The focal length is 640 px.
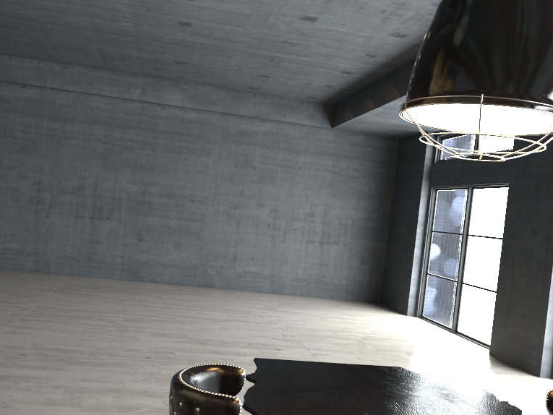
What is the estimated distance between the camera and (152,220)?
13.8 meters

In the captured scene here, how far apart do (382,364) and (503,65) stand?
21.6 ft

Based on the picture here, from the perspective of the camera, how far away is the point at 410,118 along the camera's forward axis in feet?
7.55

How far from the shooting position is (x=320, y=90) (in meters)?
12.8

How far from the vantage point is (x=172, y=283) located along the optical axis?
1388cm

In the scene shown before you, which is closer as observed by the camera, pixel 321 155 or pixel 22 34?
pixel 22 34

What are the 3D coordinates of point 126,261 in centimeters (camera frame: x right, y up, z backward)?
(-318, -115, -1371)

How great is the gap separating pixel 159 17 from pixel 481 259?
6503 millimetres

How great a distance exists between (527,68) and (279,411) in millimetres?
1653

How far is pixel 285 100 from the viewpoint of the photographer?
14.1 m

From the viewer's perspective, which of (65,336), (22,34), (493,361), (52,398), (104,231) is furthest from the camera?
(104,231)

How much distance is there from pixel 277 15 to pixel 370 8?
1330 millimetres

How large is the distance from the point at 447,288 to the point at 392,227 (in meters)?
2.79

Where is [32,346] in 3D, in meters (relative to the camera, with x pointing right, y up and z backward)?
(-2.69, -1.53, -7.09)

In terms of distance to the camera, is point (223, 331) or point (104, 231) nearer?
point (223, 331)

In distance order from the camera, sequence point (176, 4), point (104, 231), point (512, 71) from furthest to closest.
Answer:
point (104, 231) → point (176, 4) → point (512, 71)

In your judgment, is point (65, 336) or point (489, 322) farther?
point (489, 322)

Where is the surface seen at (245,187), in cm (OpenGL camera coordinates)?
(-68, 44, -1413)

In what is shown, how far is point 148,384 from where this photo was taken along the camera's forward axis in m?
6.10

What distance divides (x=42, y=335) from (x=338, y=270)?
8001 mm

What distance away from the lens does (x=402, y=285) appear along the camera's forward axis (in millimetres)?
13514

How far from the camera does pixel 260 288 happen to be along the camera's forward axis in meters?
14.2

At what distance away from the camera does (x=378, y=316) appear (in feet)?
41.2
